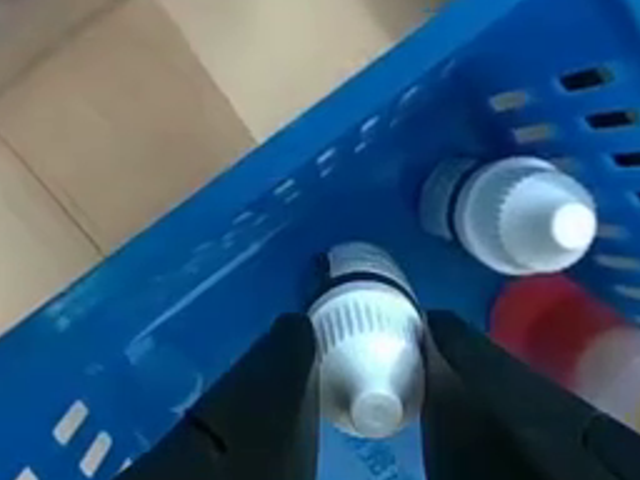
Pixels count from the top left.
For a grab at the centre of this view, which way should the robot correct to get the blue bin near <556, 68>, right or left?
Right.
Which way must the camera pan, left or right, for the blue bin near <556, 68> to leave the frame without ever passing the middle?
Left.
Tapping the small white bottle near <506, 206> on its right edge sends it which way, away from the centre or toward the centre of the image?
Toward the centre.
